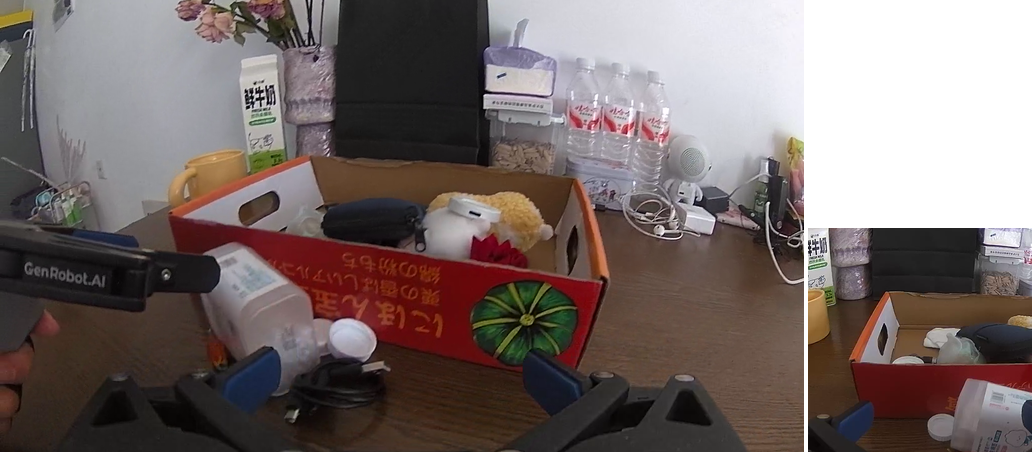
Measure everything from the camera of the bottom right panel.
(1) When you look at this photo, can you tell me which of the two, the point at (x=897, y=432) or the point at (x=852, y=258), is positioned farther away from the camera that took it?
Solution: the point at (x=852, y=258)
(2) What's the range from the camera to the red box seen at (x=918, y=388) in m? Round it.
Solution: roughly 0.21 m
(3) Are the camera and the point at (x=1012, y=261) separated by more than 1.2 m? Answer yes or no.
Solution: no
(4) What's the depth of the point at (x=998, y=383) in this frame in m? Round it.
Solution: roughly 0.20 m
